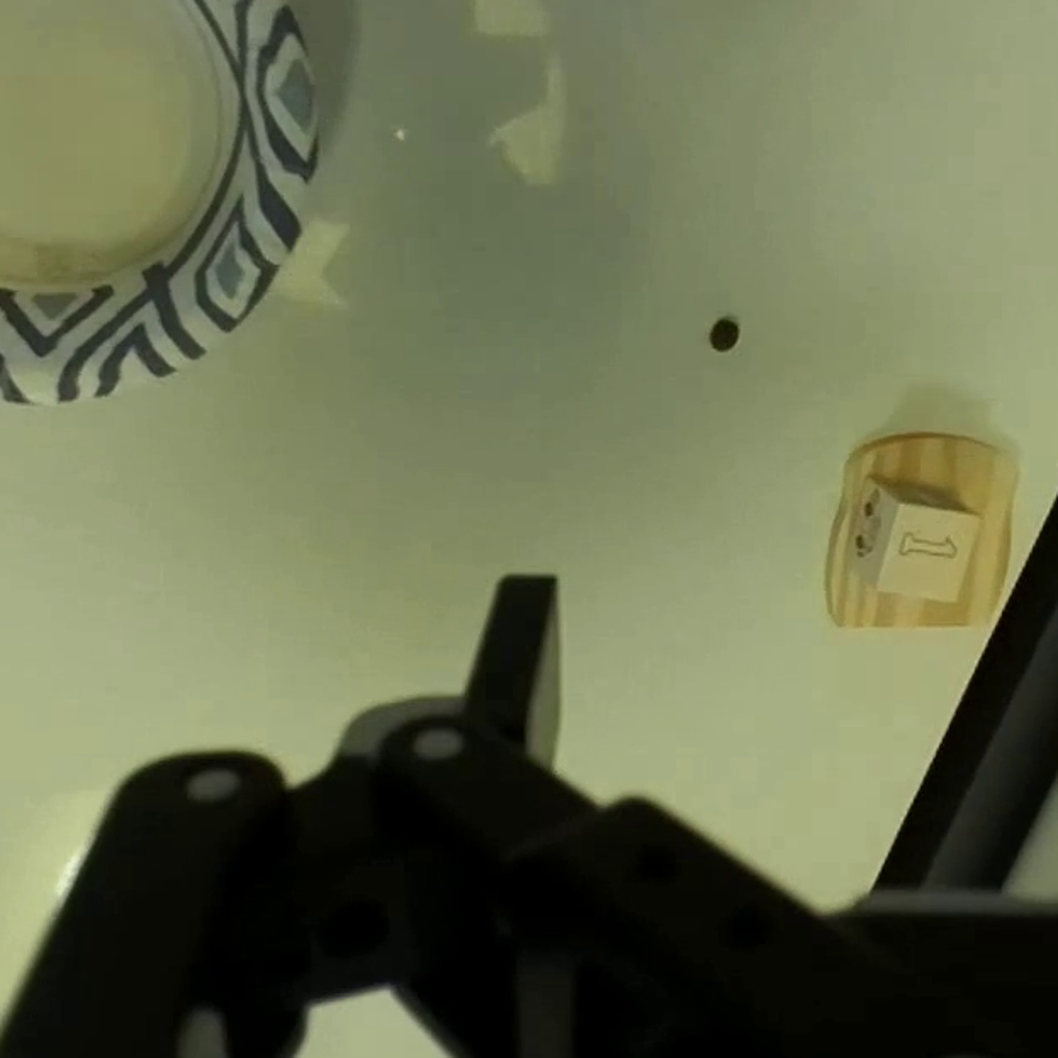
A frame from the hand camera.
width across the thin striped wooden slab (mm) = 64
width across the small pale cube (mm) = 38
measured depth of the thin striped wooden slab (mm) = 431
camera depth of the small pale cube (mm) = 399
